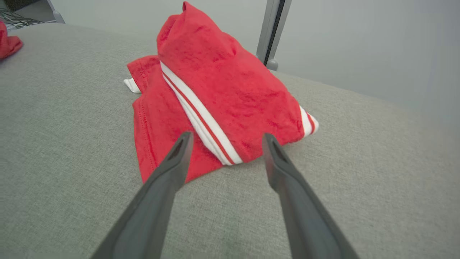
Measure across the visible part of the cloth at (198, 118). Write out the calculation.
Physical size ≈ 17.5 cm
Edge pixels: (142, 176), (257, 59)
Size in the image = √((257 − 142)² + (176 − 59)²) = 164 px
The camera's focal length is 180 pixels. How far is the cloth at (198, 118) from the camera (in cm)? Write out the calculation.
Depth = focal length × physical size / size in the image = 180 × 17.5 / 164 = 19.2 cm
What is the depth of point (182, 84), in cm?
18.5
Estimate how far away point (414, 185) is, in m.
0.206
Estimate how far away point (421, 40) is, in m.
0.439
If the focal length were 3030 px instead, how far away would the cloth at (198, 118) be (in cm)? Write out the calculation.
Depth = focal length × physical size / size in the image = 3030 × 17.5 / 164 = 323.3 cm
